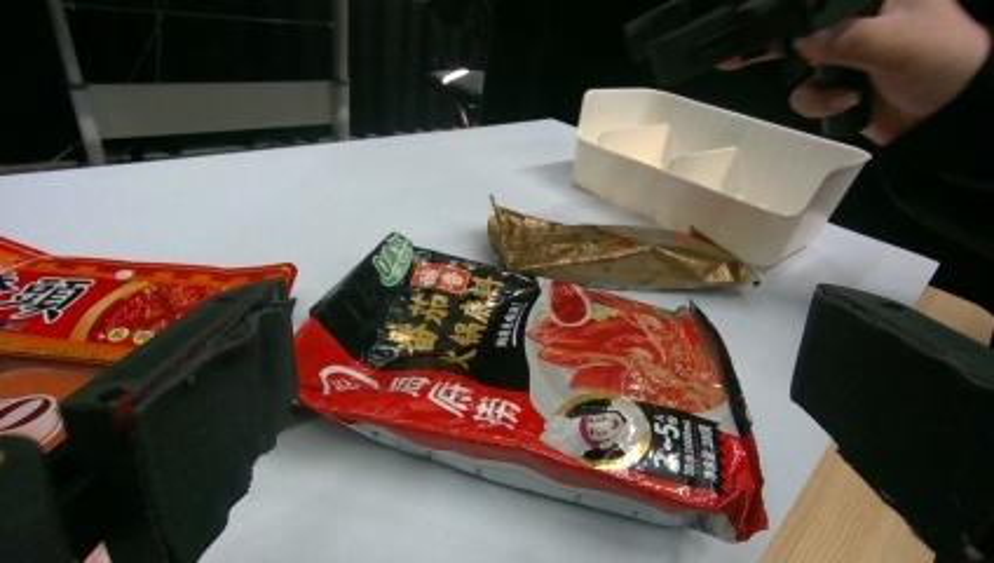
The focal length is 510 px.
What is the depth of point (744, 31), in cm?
24.8
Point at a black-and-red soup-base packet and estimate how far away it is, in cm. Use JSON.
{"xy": [498, 369], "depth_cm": 23.7}
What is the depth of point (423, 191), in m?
0.46
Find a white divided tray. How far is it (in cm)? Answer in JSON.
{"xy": [730, 177], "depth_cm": 52.5}
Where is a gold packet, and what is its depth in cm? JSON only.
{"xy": [615, 256], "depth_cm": 34.4}
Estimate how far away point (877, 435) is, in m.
0.07
